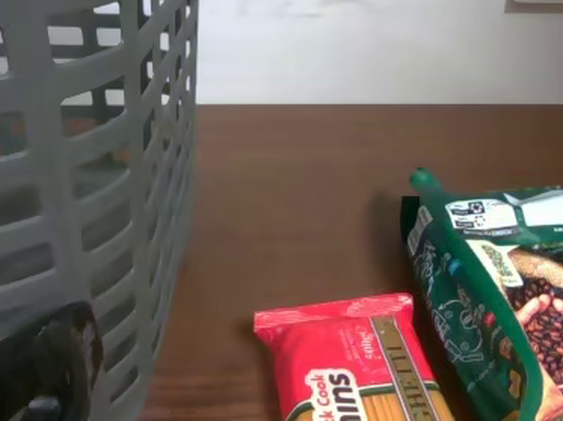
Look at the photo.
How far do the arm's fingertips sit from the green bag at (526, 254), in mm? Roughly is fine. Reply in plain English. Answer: approx 238 mm
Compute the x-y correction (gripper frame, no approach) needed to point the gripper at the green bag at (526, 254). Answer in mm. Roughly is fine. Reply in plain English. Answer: Go 112 mm to the right and 114 mm down.
